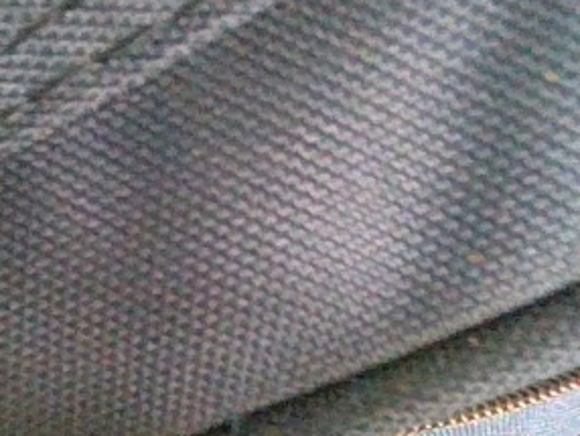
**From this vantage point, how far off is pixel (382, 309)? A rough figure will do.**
About 69 mm

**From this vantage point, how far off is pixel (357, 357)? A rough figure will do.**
About 71 mm

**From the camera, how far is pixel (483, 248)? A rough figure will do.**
About 68 mm

